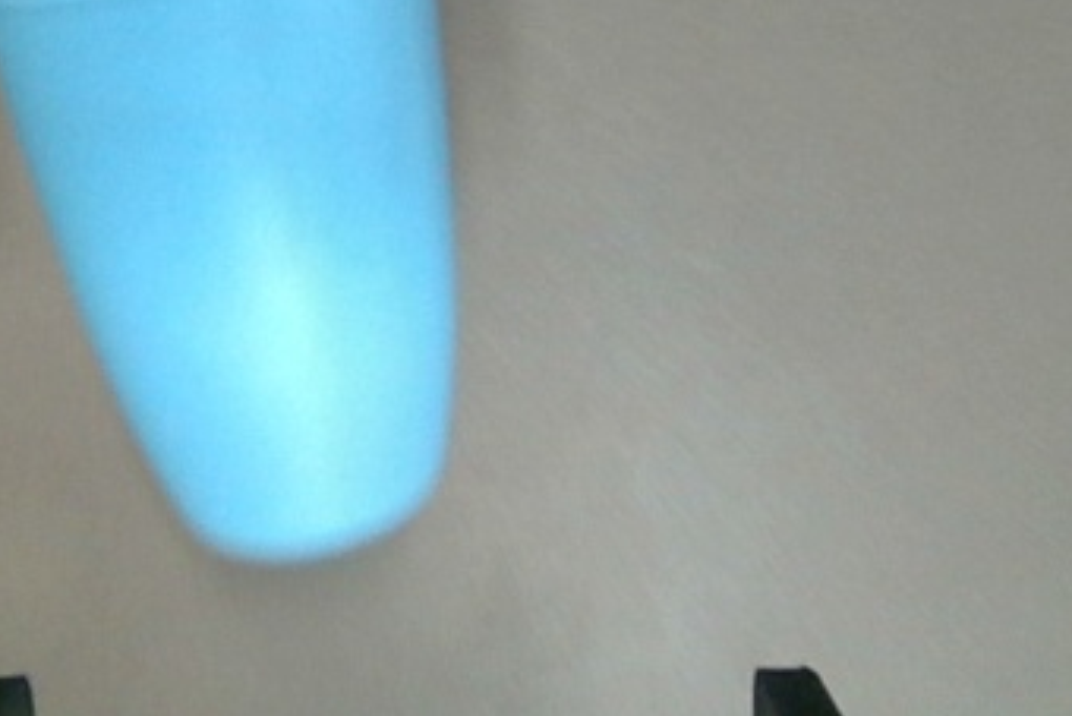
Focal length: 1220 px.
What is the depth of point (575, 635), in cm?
28.7
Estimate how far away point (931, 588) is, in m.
0.291
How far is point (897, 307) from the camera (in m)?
0.280
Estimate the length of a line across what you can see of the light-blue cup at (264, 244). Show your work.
Physical span: about 6.9 cm
Opposite edges: (72, 277), (448, 214)
Span in pixels = sqrt((448 - 72)^2 + (277 - 214)^2) = 381 px
